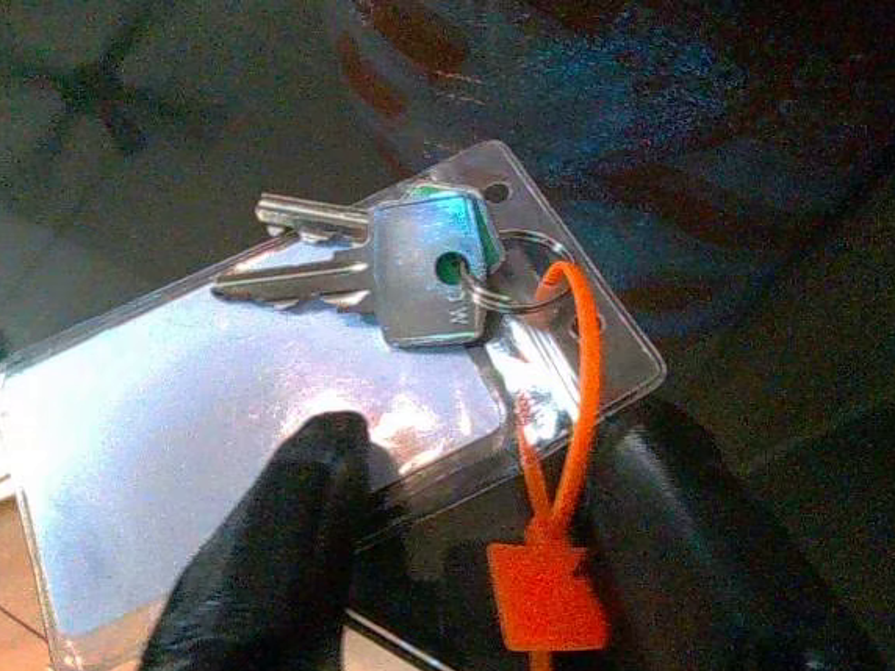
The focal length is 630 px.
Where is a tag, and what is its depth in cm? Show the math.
Position in the image: (551, 610)
Edges: (545, 545), (549, 650)
Size in pixels = √((549 − 545)² + (650 − 545)²) = 105 px
Actual size ≈ 1.4 cm
Distance from the camera = focal length × actual size ÷ size in pixels = 630 × 1.4 ÷ 105 = 8.4 cm
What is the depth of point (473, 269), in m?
0.110
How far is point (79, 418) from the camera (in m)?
0.116
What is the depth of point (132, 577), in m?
0.105
